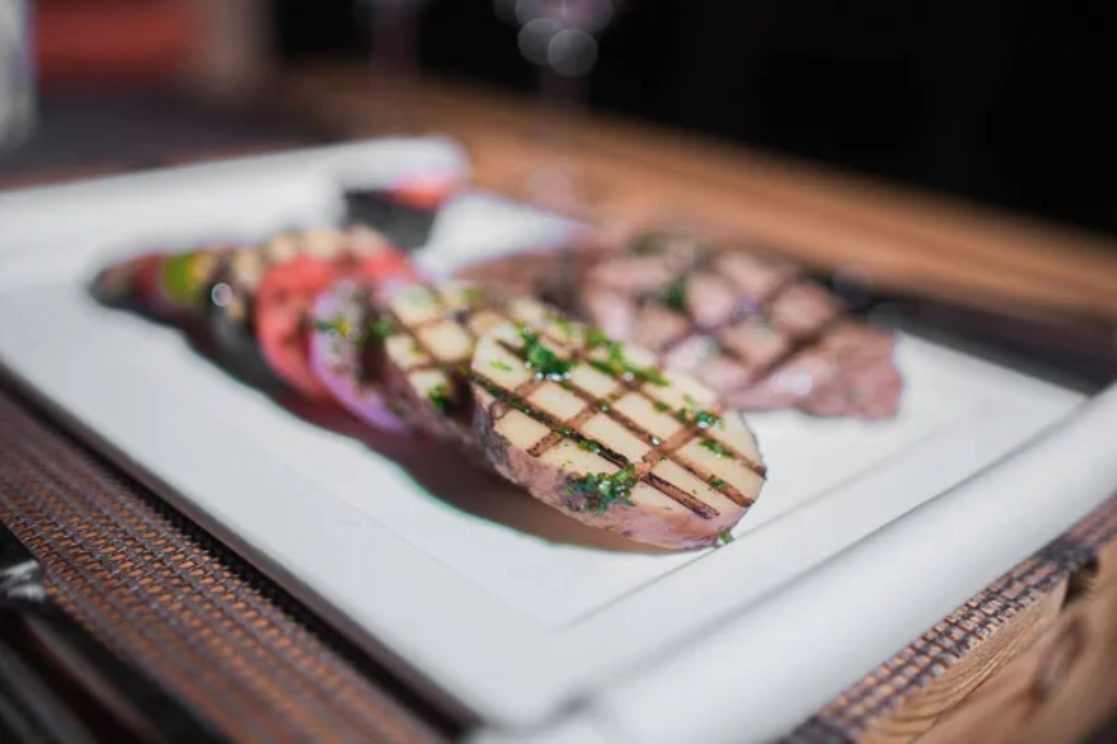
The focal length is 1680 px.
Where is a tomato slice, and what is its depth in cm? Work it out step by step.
Pixel: (296, 309)
Edge pixels: (265, 358), (386, 250)
Size in the image = √((386 - 265)² + (358 - 250)²) = 162 px
True size ≈ 4.5 cm
Distance from the camera = focal length × true size / size in the image = 1680 × 4.5 / 162 = 46.7 cm
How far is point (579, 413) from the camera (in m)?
0.394
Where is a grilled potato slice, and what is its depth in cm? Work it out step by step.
Pixel: (613, 434)
Edge pixels: (475, 363), (747, 504)
Size in the image = √((747 - 475)² + (504 - 363)²) = 306 px
True size ≈ 7.1 cm
Distance from the camera = focal length × true size / size in the image = 1680 × 7.1 / 306 = 39.0 cm
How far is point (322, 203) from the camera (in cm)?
62.2
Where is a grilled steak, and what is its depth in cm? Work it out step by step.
Pixel: (741, 328)
Edge pixels: (585, 265), (898, 387)
Size in the image = √((898 - 585)² + (387 - 265)²) = 336 px
True size ≈ 9.4 cm
Distance from the camera = focal length × true size / size in the image = 1680 × 9.4 / 336 = 47.0 cm
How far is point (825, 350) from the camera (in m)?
0.463
